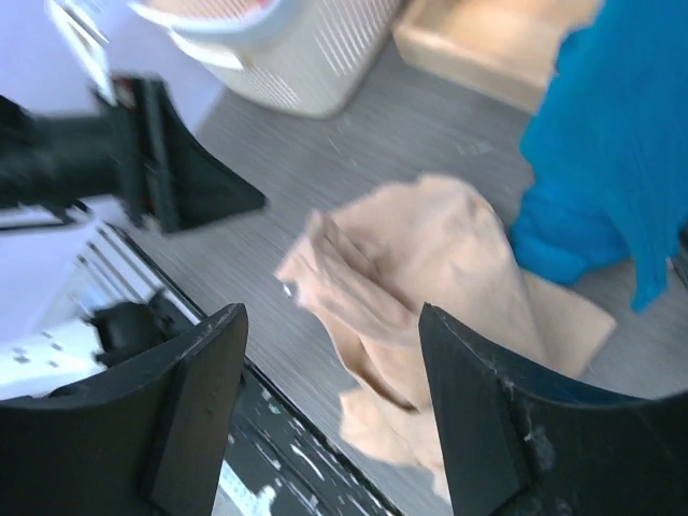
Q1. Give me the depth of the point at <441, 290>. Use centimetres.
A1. about 39.5 cm

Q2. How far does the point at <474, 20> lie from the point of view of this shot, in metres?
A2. about 0.529 m

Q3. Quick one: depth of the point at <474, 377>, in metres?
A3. about 0.093 m

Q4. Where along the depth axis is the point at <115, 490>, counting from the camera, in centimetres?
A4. about 6.7 cm

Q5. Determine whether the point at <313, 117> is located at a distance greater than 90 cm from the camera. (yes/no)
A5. no

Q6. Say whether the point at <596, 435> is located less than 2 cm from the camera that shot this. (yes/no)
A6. no

